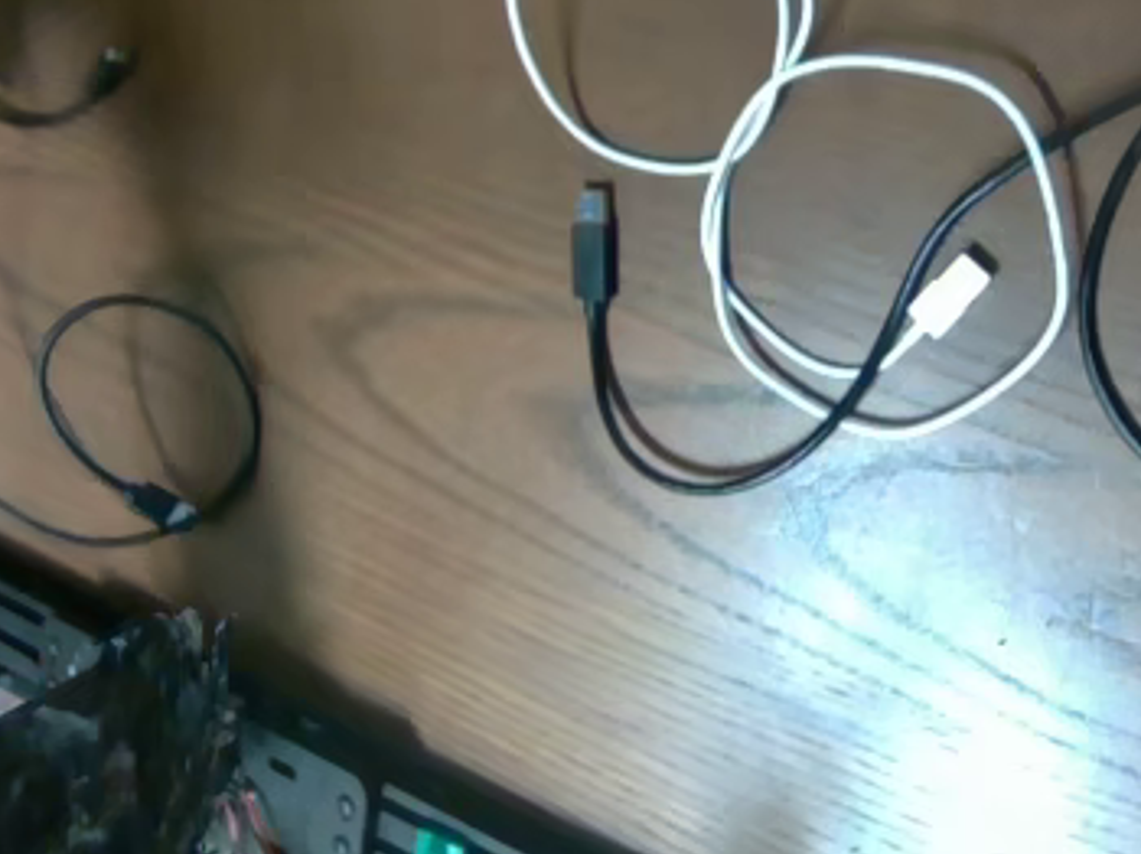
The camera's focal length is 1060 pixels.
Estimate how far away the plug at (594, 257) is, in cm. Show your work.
True size ≈ 4.3 cm
Edge pixels: (594, 184), (594, 304)
Size in the image = 304 - 184 = 120 px
Depth = focal length × true size / size in the image = 1060 × 4.3 / 120 = 38.0 cm
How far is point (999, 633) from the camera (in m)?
0.34
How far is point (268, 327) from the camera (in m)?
0.45
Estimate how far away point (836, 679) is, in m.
0.37
